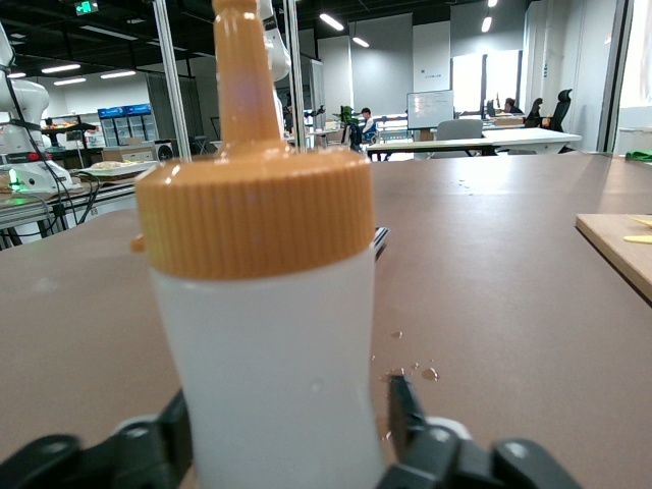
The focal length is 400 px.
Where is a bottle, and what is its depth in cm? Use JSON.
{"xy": [259, 229], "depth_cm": 8.2}
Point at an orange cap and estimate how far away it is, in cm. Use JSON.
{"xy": [259, 209], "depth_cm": 8.1}
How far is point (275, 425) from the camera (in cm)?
9.8
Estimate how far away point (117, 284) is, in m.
0.467
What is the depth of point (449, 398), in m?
0.243
